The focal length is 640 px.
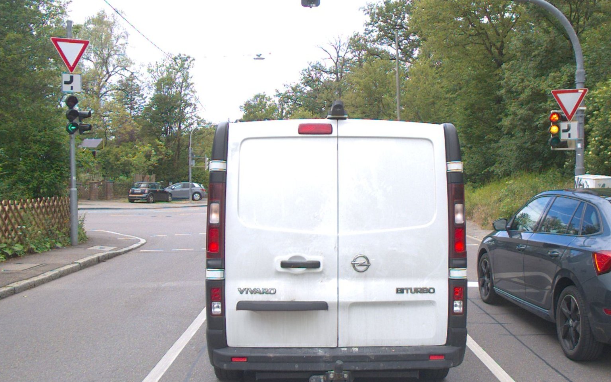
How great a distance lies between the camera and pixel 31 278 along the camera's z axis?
10.1m

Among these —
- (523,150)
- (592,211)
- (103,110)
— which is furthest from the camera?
(103,110)

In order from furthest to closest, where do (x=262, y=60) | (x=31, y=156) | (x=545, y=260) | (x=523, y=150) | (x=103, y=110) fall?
(x=103, y=110) > (x=262, y=60) > (x=523, y=150) > (x=31, y=156) > (x=545, y=260)

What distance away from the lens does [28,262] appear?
1191 cm

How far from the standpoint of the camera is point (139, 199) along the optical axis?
45.3 metres

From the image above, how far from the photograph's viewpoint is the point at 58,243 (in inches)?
557

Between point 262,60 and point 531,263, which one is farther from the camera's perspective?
point 262,60

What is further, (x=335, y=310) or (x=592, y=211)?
(x=592, y=211)

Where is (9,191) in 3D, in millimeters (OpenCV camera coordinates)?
(-6552, 13, 14481)

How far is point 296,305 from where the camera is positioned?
414 centimetres

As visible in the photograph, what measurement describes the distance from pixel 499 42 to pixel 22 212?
80.4 feet

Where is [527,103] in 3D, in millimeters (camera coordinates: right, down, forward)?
(8970, -3378, 25512)

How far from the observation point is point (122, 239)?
17.7 meters

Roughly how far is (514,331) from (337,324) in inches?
126

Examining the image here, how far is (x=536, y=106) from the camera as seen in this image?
2278 centimetres

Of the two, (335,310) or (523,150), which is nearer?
(335,310)

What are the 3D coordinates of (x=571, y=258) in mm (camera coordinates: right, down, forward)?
(2448, 587, 5810)

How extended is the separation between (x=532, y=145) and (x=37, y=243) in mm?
20530

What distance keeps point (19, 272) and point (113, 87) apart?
5235 centimetres

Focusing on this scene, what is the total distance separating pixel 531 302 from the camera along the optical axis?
6.70m

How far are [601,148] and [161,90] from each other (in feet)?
173

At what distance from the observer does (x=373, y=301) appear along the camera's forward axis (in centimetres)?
427

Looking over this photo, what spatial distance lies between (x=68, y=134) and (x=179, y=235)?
4710 mm
